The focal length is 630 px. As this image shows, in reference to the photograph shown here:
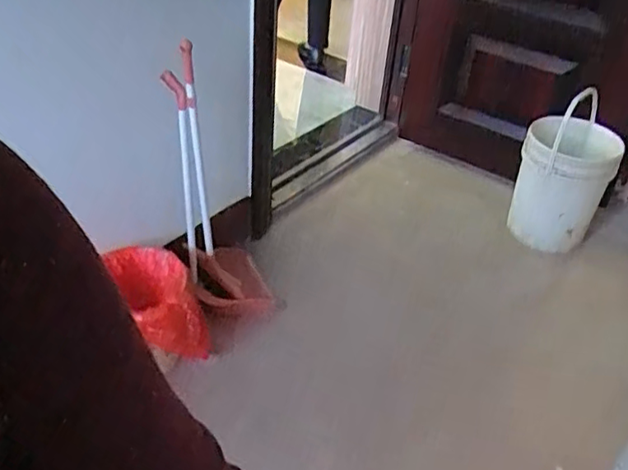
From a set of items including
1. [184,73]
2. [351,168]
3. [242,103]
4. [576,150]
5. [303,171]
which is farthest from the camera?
[351,168]

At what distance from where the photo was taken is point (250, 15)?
5.578 ft

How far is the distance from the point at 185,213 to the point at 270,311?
0.376m

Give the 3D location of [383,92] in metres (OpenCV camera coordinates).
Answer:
(0.301, -0.615, 2.704)

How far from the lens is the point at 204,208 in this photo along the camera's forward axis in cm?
171.5

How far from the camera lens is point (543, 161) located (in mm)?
2086

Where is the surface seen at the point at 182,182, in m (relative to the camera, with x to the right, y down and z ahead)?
(-0.346, -0.137, 1.651)

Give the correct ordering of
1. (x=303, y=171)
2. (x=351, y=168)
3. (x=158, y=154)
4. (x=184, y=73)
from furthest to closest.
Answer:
(x=351, y=168), (x=303, y=171), (x=158, y=154), (x=184, y=73)

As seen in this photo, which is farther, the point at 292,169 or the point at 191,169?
the point at 292,169

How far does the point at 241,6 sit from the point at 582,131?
1.356 meters

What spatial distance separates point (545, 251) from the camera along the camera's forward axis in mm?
2282

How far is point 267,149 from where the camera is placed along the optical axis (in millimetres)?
2018

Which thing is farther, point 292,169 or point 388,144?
point 388,144

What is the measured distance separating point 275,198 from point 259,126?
0.433 meters

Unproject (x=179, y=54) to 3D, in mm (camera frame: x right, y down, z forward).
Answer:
(-298, -401, 1393)

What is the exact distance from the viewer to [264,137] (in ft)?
6.527

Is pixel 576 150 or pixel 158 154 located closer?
pixel 158 154

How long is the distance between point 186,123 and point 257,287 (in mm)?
557

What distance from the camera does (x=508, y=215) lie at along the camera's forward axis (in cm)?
233.1

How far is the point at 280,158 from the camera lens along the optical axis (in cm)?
235.0

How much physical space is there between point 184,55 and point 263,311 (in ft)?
2.454

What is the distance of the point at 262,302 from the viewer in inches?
70.72

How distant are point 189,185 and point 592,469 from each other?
144.7 centimetres
